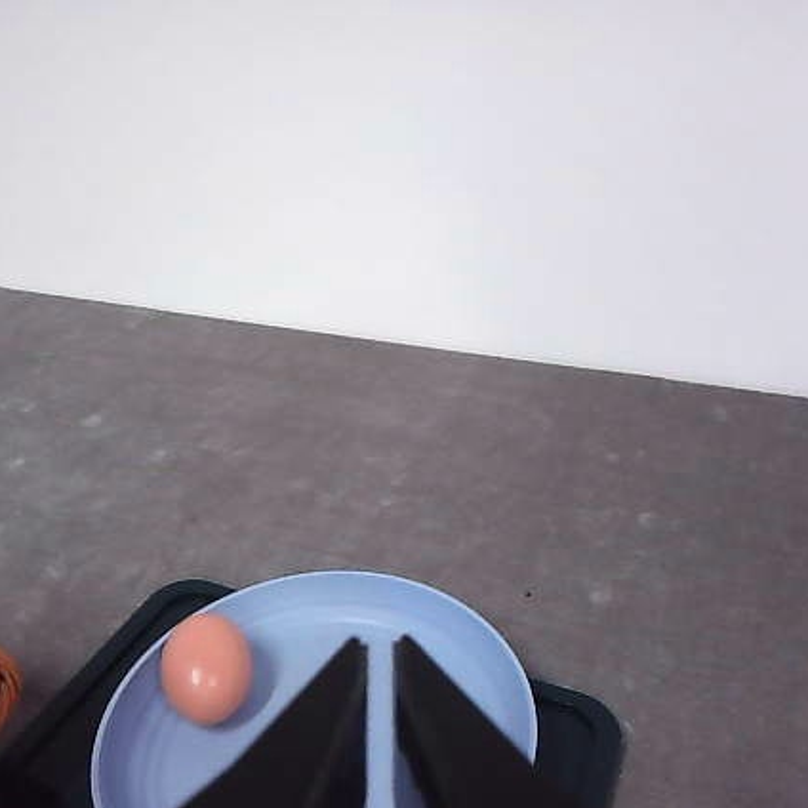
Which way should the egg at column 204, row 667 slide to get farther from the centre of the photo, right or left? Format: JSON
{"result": "left"}
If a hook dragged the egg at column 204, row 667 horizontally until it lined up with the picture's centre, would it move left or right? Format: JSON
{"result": "right"}
